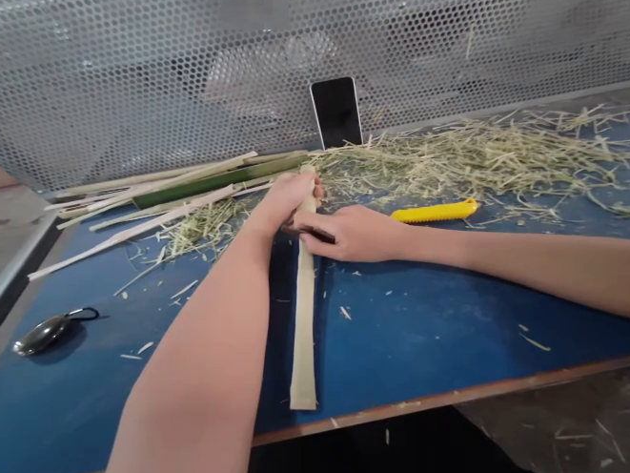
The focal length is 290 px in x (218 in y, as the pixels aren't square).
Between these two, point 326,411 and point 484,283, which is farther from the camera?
point 484,283

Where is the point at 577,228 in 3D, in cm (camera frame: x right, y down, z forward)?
(32.5, -1.3, 37.7)

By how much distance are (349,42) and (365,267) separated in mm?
508

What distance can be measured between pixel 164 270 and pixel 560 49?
1.033m

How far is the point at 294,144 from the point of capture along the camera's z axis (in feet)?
2.005

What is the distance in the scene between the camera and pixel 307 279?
0.331 m

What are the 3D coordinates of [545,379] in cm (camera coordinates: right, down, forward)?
(19.3, 16.0, 25.1)

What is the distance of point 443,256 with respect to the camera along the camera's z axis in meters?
0.320

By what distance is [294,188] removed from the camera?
422mm

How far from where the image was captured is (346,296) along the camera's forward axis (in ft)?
1.090

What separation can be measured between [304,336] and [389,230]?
0.172 meters

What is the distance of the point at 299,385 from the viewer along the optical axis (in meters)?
0.254

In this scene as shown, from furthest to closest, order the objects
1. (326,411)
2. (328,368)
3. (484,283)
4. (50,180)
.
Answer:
(50,180)
(484,283)
(328,368)
(326,411)

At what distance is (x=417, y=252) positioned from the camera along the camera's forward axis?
32.8 centimetres

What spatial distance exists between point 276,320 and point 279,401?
95mm

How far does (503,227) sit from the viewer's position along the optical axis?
393 mm

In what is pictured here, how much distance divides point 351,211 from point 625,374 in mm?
1418

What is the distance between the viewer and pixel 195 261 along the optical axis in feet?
1.350

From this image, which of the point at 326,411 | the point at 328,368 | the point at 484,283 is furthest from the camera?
the point at 484,283

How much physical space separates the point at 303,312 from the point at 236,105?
0.498 m

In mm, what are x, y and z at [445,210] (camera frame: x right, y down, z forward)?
(179, -47, 414)
